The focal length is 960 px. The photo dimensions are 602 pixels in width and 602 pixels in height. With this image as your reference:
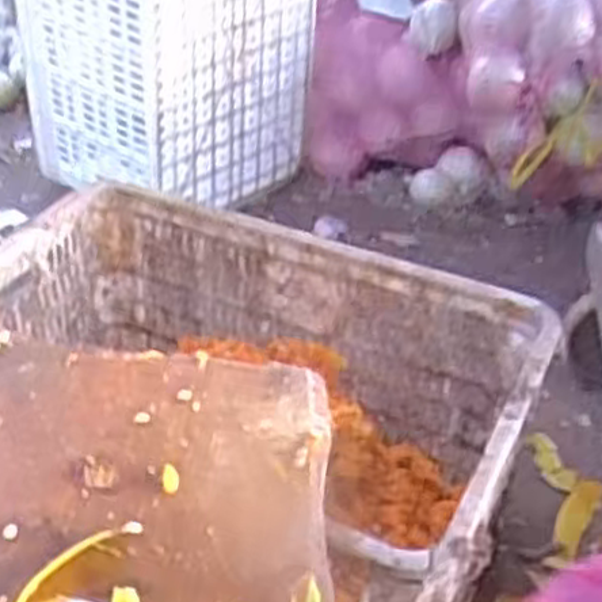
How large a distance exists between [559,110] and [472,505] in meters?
0.813

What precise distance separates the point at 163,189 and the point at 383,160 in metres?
0.386

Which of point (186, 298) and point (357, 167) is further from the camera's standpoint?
point (357, 167)

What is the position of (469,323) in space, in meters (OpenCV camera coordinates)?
(0.160, 0.022, 0.932)

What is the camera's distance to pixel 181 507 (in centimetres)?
63.2

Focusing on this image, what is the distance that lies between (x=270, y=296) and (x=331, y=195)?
2.052ft

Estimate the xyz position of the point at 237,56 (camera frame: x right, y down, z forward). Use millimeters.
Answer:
(-97, -367, 1492)

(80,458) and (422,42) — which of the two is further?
(422,42)

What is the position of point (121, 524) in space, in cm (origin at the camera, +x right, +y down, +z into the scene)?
(-11.7, 14.5, 61.2)

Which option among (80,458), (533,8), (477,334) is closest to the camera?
(80,458)

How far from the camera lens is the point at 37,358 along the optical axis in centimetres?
74.2

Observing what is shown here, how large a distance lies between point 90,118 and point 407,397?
732mm

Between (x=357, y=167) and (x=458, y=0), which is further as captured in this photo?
(x=357, y=167)

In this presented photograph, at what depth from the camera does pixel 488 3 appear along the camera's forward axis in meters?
1.388

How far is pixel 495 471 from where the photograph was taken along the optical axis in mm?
726

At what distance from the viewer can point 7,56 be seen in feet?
6.637

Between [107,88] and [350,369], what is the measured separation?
627 millimetres

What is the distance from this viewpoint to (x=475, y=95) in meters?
1.481

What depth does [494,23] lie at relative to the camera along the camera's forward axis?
1.361m

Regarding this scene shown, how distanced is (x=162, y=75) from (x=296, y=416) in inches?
30.69

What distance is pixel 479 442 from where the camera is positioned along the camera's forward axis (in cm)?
101.4

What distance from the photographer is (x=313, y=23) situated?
1.659 meters

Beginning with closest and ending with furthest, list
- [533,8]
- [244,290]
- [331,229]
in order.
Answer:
[244,290] < [533,8] < [331,229]
